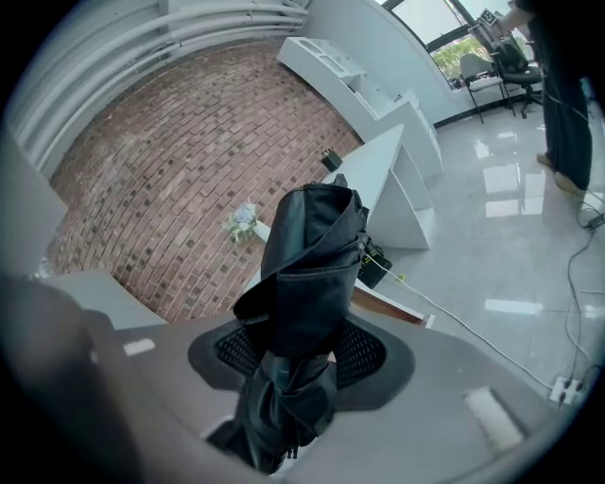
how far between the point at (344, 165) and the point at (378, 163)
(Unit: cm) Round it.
38

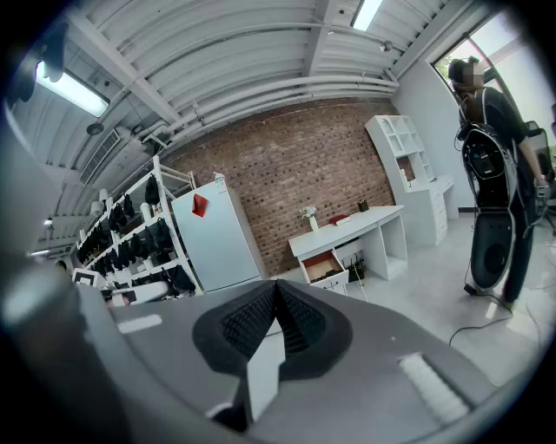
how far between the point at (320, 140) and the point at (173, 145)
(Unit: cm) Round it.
211

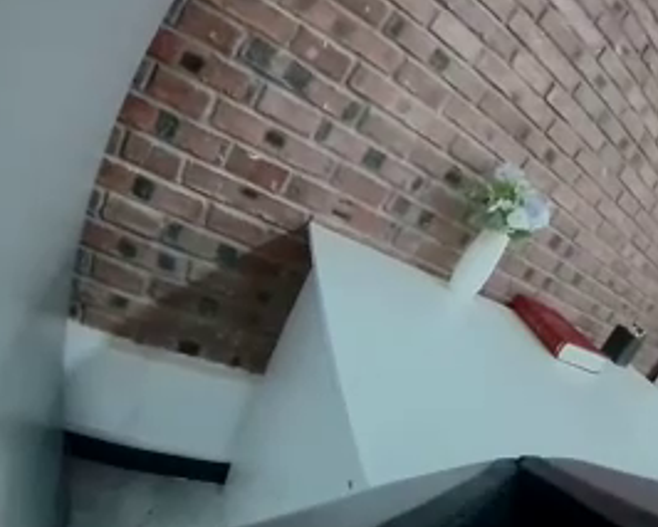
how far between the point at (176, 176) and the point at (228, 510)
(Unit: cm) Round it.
75

